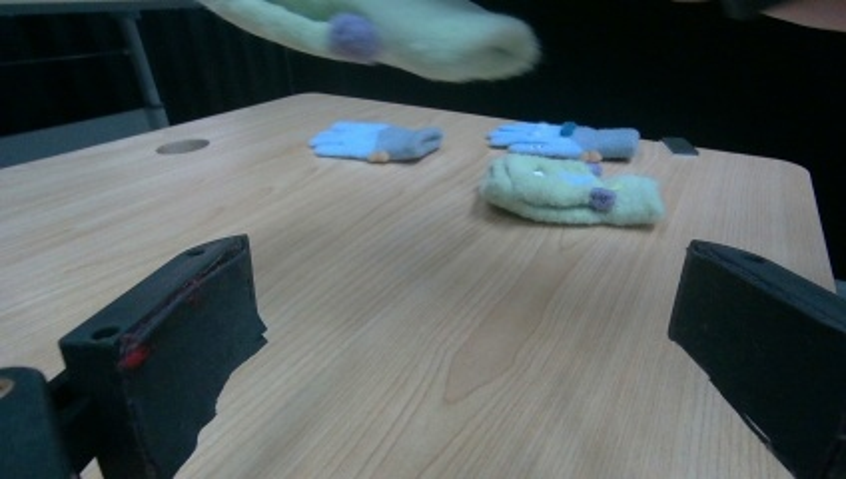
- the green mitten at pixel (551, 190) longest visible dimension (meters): 0.111
